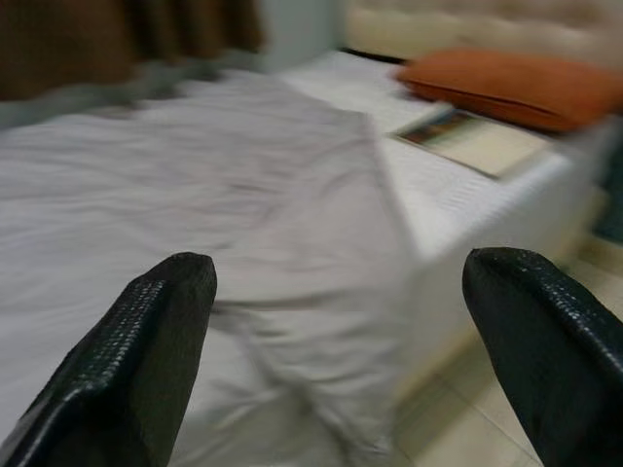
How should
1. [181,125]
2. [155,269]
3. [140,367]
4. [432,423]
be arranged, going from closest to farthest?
[140,367], [155,269], [432,423], [181,125]

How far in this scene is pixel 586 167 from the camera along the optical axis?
862mm

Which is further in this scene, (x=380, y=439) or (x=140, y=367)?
(x=380, y=439)

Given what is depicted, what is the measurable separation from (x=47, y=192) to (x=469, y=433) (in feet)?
3.222

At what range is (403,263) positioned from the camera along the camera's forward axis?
515 mm

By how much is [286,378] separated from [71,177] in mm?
666

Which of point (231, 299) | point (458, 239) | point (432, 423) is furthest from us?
point (432, 423)

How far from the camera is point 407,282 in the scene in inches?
19.94

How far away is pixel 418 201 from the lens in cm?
67.3

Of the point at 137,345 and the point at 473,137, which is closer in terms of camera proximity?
the point at 137,345

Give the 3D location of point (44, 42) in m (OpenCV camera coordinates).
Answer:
(-0.635, -0.448, 0.925)

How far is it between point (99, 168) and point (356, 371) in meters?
0.698

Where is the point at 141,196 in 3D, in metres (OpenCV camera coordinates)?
(-0.334, -0.071, 0.763)

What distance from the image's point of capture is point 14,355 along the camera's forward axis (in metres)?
0.448

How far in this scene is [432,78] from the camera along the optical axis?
95.3cm

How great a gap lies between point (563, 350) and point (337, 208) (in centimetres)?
51.7

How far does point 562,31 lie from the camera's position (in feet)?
2.943

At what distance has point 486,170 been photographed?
29.32 inches

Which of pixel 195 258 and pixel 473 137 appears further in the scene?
pixel 473 137

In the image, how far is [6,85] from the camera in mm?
931

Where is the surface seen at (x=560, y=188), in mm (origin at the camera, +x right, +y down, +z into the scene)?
(501, -91, 801)

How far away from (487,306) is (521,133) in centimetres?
88.1

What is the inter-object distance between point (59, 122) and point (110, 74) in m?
0.196
